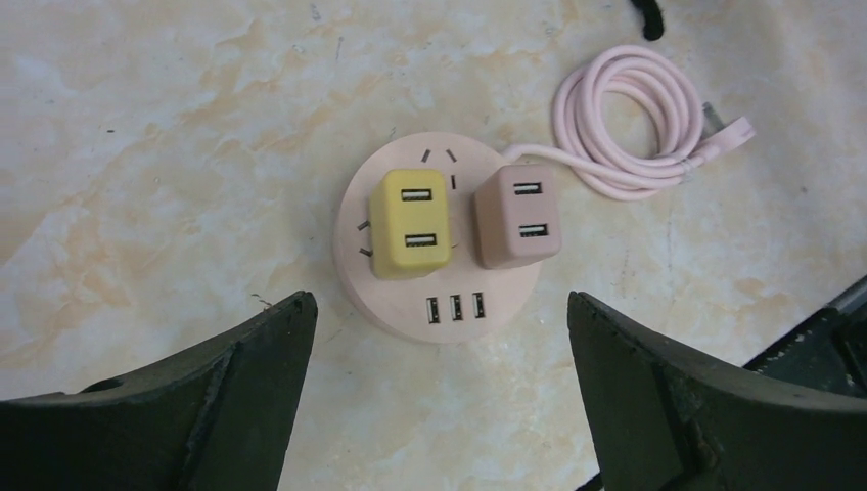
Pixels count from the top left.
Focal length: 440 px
- how far is the pink USB plug near (515, 198) in front of gripper along the direction its pointing
Use centimetres. Return JSON.
- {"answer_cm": 5.0}
- please estimate depth for the socket near (450, 306)
Use centimetres. Return JSON.
- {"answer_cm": 21.4}
- Tell me if the tool tip is pointed at the yellow plug near (407, 209) with no more than 2.7 centimeters of miss. Return JSON.
- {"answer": true}
- Is the pink USB plug near (515, 198) sitting left or right of the fingertips? Return JSON.
- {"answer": "right"}
